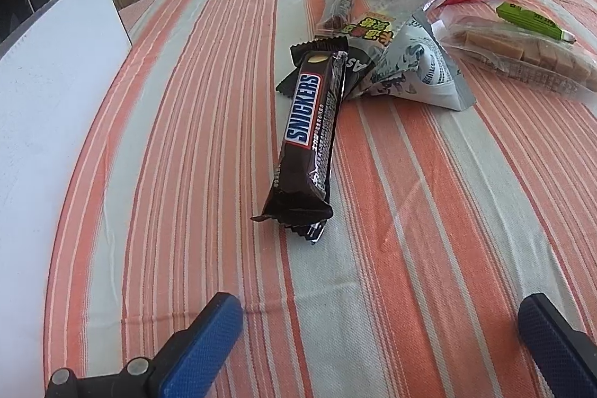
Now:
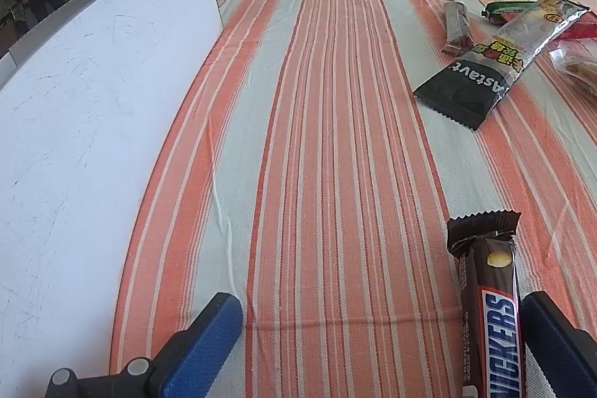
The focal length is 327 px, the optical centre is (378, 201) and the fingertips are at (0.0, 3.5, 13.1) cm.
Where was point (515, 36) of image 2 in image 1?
[390, 8]
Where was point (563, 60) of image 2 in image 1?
[450, 28]
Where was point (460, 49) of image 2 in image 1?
[332, 32]
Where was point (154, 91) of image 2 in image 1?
[62, 124]
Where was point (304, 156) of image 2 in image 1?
[169, 166]
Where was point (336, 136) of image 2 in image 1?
[197, 144]
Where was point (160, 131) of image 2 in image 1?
[72, 157]
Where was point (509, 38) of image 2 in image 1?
[383, 11]
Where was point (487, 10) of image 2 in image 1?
out of view
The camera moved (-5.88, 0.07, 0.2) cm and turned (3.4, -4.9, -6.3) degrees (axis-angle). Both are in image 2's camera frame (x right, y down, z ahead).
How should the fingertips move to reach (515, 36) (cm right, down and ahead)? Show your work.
Same point in image 1: (390, 8)
Lens distortion: too large to triangulate
Depth by eye: about 19.3 cm
Right of the camera: about 9.6 cm
Down from the camera: about -11.5 cm
From the fingertips = (right, down, depth) - fingertips = (9.6, -11.5, 19.3) - (0.0, 3.5, 13.1) = (9.6, -15.0, 6.2) cm
Between the fingers? no
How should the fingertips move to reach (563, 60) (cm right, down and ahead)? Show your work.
Same point in image 1: (450, 28)
Lens distortion: too large to triangulate
Depth by eye: about 18.7 cm
Right of the camera: about 12.9 cm
Down from the camera: about -9.9 cm
From the fingertips = (right, down, depth) - fingertips = (12.9, -9.9, 18.7) - (0.0, 3.5, 13.1) = (12.9, -13.4, 5.6) cm
Between the fingers? no
